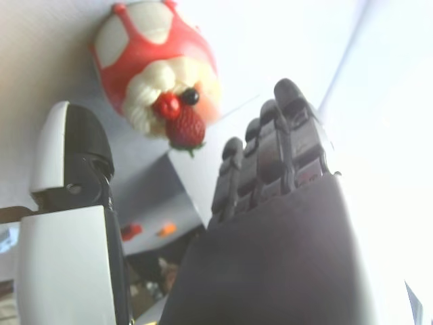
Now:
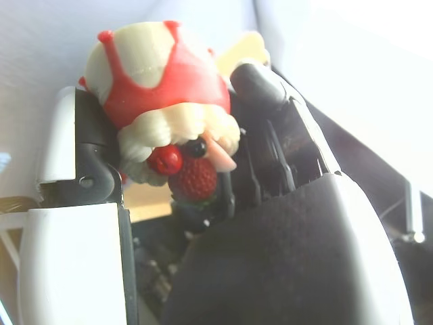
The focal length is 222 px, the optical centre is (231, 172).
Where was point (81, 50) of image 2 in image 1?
[153, 144]
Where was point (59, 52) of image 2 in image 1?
[129, 146]
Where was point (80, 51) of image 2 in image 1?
[152, 144]
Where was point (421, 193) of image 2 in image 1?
[431, 320]
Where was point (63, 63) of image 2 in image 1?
[128, 154]
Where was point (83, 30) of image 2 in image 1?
hidden
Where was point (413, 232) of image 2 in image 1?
out of view
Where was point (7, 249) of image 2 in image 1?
out of view
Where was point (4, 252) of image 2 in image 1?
out of view
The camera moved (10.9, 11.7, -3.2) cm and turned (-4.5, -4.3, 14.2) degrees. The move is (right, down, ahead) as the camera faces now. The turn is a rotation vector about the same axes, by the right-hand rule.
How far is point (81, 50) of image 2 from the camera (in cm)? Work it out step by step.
Match in image 1: (153, 144)
Lens distortion: small
Without the rotation = (153, 144) rotated by (4.5, 4.3, -14.2) degrees = (164, 145)
Parallax in y = 145 - 50 = 95 px
Pixels from centre = 145 - 172 = -27 px
Depth = (focal length * move down - pixels from centre * move ahead) / parallax = (222 * 11.7 - (-27) * (-3.2)) / 95 = (2597.4 - 86.4) / 95 = 2511 / 95 = 26.4 cm
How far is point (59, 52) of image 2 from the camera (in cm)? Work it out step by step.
Match in image 1: (129, 146)
Lens distortion: small
Without the rotation = (129, 146) rotated by (4.5, 4.3, -14.2) degrees = (142, 153)
Parallax in y = 153 - 52 = 101 px
Pixels from centre = 153 - 172 = -19 px
Depth = (focal length * move down - pixels from centre * move ahead) / parallax = (222 * 11.7 - (-19) * (-3.2)) / 101 = (2597.4 - 60.8) / 101 = 2536.6 / 101 = 25.1 cm
